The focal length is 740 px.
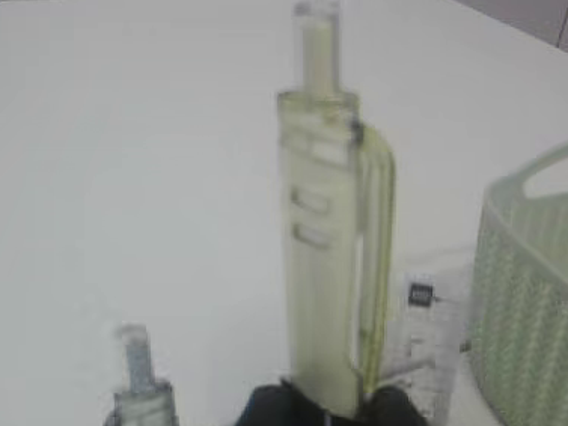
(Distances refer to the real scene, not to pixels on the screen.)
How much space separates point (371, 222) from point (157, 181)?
14.75 inches

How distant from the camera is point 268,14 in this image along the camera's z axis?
29.91 inches

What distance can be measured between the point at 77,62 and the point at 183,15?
155mm

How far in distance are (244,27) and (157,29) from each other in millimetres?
82

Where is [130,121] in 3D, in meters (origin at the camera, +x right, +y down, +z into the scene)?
(-0.108, -0.064, 0.530)

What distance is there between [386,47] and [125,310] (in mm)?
444

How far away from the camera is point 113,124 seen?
0.52 m

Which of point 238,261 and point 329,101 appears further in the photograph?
point 238,261

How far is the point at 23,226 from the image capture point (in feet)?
1.34

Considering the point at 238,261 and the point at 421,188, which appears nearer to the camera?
the point at 238,261

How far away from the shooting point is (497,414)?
31.2 cm

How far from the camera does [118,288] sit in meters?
0.37

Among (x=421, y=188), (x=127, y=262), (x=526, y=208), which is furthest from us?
(x=421, y=188)

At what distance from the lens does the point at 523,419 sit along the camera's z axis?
11.09 inches

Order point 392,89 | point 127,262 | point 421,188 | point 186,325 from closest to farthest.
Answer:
point 186,325, point 127,262, point 421,188, point 392,89

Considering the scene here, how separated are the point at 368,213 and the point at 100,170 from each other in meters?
0.39

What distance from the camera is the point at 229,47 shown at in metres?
0.67

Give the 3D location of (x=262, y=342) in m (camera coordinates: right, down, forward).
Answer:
(-0.010, 0.060, 0.342)

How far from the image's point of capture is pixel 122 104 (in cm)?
55.1

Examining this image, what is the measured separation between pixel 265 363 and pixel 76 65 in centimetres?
36.7

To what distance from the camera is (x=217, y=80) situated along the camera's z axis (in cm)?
60.4

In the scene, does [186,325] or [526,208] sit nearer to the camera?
[526,208]

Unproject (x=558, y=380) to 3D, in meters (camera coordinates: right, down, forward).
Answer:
(0.096, 0.059, 0.254)
